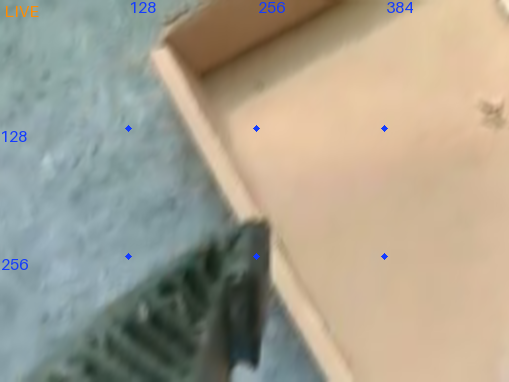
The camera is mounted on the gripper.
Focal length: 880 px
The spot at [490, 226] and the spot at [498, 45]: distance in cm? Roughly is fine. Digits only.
6
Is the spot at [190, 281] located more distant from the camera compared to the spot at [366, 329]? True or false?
False
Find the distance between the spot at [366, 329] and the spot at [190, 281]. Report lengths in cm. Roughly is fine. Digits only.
16
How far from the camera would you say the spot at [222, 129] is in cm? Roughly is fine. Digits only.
27
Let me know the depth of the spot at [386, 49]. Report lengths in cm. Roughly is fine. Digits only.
27
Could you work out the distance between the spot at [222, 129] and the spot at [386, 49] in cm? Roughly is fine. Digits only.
6
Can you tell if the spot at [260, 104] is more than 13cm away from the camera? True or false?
True
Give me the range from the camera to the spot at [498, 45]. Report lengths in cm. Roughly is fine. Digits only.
27
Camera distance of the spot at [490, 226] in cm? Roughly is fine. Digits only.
26
